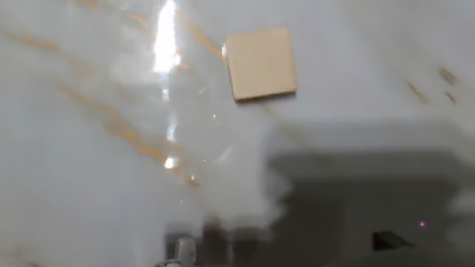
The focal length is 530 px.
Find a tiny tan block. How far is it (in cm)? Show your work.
Pixel: (259, 51)
Opposite edges: (228, 68), (293, 58)
Span in the image = sqrt((293 - 228)^2 + (68 - 58)^2) = 66 px
Real span ≈ 3.0 cm
Depth = focal length * real span / span in the image = 530 * 3.0 / 66 = 24.1 cm
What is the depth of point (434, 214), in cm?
27.0
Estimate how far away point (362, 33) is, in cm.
26.9
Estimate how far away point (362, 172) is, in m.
0.27
